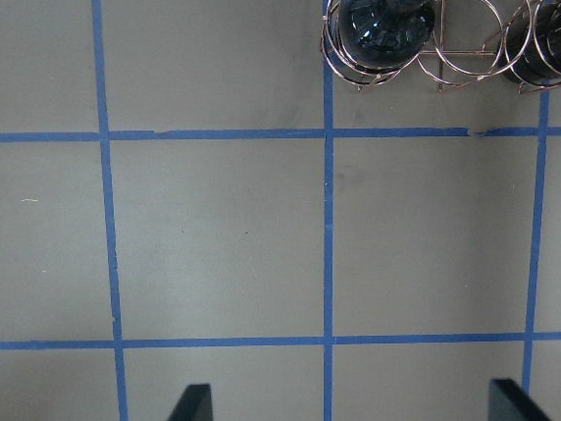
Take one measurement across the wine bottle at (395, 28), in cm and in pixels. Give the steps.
Physical span ≈ 6.6 cm
Endpoints: (339, 28), (432, 28)
Span in the image = 432 - 339 = 93 px
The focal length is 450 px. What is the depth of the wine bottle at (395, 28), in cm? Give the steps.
Depth = focal length × physical span / span in the image = 450 × 6.6 / 93 = 31.9 cm
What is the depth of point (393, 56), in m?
0.329
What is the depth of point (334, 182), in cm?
50.7
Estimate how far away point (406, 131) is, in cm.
49.9
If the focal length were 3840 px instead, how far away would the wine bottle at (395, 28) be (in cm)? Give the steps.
Depth = focal length × physical span / span in the image = 3840 × 6.6 / 93 = 272.5 cm
